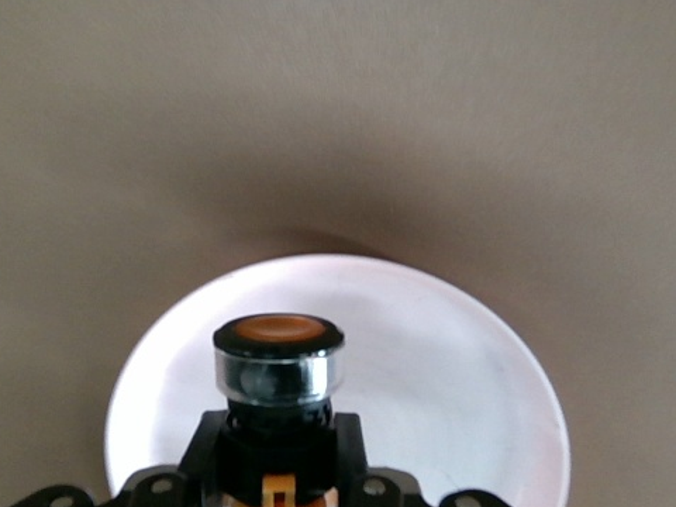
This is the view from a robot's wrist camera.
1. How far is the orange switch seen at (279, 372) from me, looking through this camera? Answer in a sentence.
From the viewpoint of this photo, the orange switch seen at (279, 372) is 13.6 cm away.
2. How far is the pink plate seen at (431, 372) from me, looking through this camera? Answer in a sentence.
From the viewpoint of this photo, the pink plate seen at (431, 372) is 21.8 cm away.
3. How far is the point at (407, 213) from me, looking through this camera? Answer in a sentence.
From the viewpoint of this photo, the point at (407, 213) is 21.0 cm away.
